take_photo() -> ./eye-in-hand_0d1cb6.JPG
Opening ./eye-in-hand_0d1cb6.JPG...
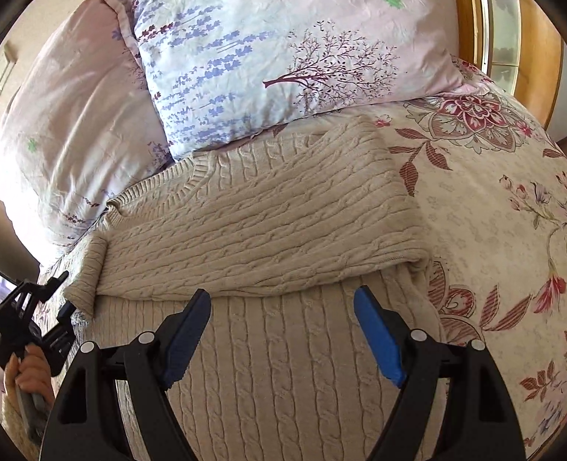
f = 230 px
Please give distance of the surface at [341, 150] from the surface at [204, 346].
Best guess: 7 in.

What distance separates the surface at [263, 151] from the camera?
Around 9 in.

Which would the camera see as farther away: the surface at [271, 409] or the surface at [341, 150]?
The surface at [341, 150] is further.

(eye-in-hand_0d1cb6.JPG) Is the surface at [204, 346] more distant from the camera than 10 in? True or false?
false

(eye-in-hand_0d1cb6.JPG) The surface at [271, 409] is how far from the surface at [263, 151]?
Somewhere around 9 in.

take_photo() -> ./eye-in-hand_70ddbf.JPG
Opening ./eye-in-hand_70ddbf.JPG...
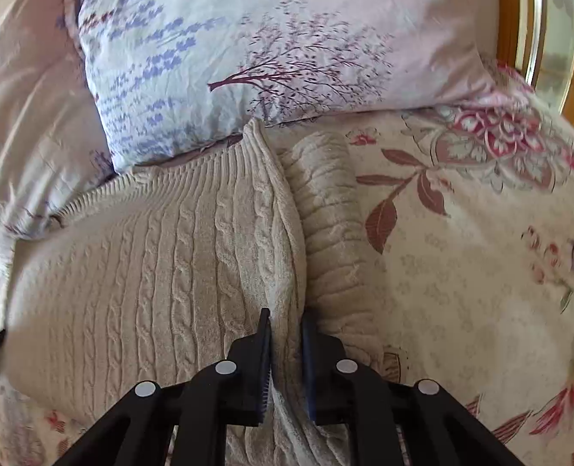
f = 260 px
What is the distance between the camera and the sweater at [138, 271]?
6 in from the camera.

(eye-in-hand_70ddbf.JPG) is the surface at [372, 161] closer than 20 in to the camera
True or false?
true

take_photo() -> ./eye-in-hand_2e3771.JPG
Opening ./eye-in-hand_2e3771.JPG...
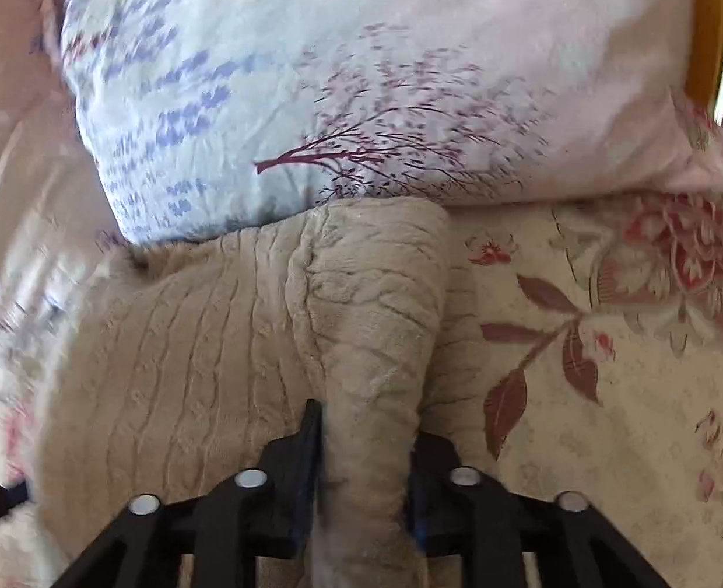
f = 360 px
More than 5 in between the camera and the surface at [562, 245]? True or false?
true

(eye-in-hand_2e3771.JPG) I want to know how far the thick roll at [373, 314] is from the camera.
The camera is 5 in from the thick roll at [373, 314].

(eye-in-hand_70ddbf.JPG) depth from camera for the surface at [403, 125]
Depth: 8 in.

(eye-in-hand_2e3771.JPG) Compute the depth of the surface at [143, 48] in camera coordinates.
Close to 5 in.

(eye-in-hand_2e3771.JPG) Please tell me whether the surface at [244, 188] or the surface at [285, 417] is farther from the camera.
The surface at [244, 188], I'd say.

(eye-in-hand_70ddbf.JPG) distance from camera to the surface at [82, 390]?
I'd say 5 in.

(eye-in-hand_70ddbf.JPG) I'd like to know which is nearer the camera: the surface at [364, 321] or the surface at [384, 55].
The surface at [364, 321] is closer to the camera.

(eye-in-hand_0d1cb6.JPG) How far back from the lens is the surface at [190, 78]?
Approximately 8 in.

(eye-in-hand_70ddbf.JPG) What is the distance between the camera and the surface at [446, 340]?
I'd estimate 4 in.

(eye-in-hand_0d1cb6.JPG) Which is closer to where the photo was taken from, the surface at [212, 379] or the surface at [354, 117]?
The surface at [212, 379], I think.

